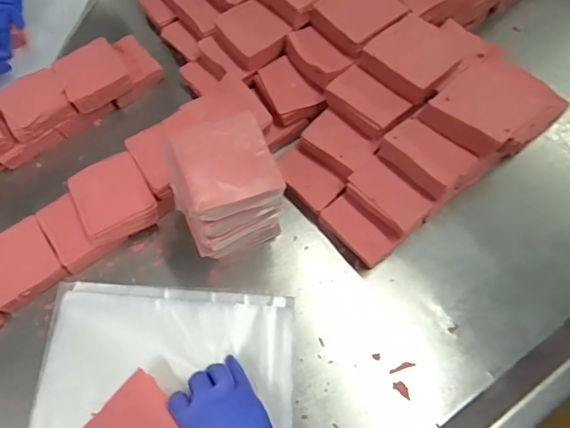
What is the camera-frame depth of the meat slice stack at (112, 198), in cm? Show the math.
Edge pixels: (97, 162), (129, 235)
True span parallel to the image plane ≈ 9.9 cm
Span in the image = √((129 − 97)² + (235 − 162)²) = 80 px
Focal length ≈ 460 px
Depth = focal length × true span / span in the image = 460 × 9.9 / 80 = 56.9 cm
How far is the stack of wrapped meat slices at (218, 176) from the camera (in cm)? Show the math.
Edge pixels: (199, 123), (254, 246)
True span parallel to the image plane ≈ 13.6 cm
Span in the image = √((254 − 199)² + (246 − 123)²) = 135 px
Depth = focal length × true span / span in the image = 460 × 13.6 / 135 = 46.3 cm
